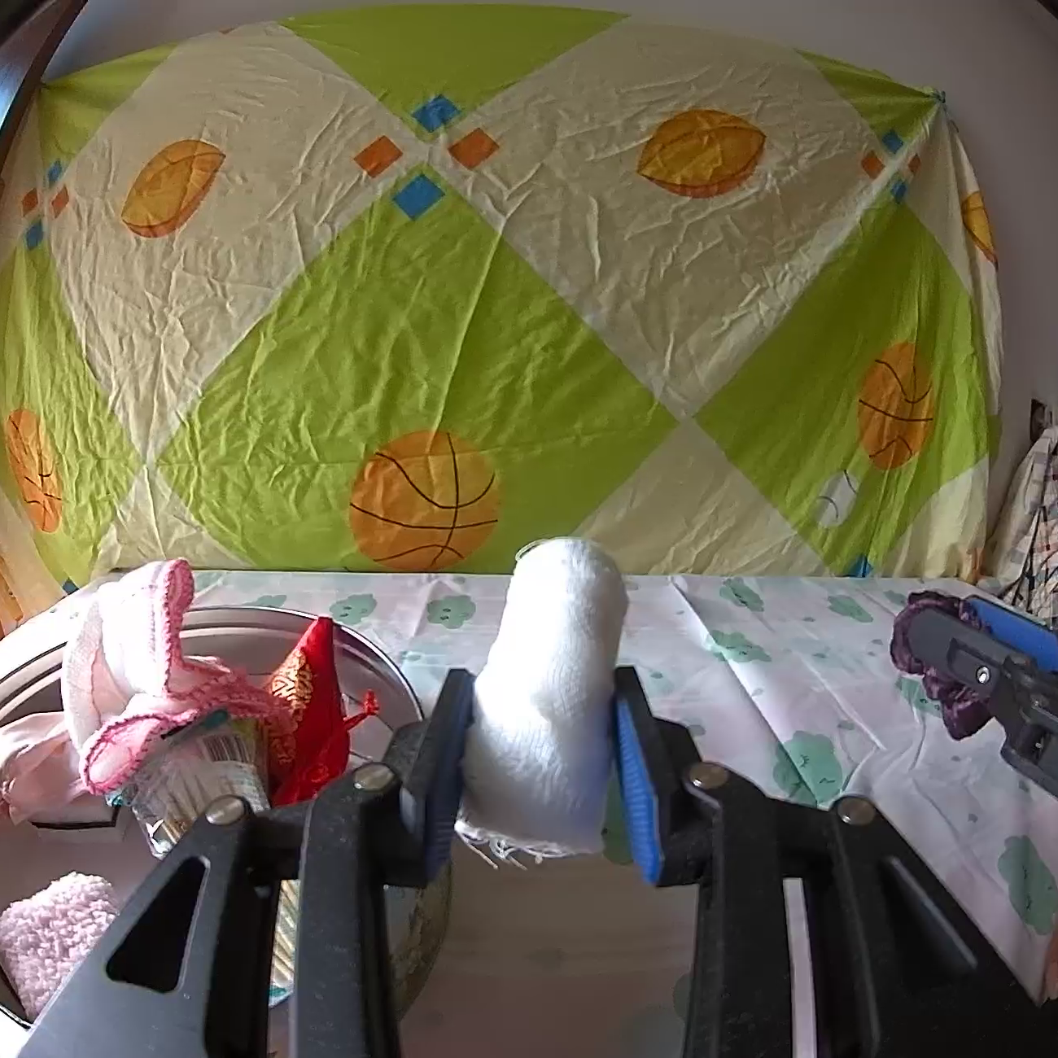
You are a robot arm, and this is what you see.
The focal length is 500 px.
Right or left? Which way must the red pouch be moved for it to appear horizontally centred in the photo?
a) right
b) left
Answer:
a)
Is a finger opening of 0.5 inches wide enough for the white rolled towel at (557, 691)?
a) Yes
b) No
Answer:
b)
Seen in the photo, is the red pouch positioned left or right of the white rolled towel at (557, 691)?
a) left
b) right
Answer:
a)
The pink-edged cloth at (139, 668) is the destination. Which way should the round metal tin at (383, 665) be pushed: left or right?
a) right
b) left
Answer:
b)
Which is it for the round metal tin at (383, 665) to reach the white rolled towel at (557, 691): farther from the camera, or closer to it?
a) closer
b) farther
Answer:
a)
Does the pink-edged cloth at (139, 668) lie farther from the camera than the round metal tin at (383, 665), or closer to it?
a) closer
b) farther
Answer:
a)
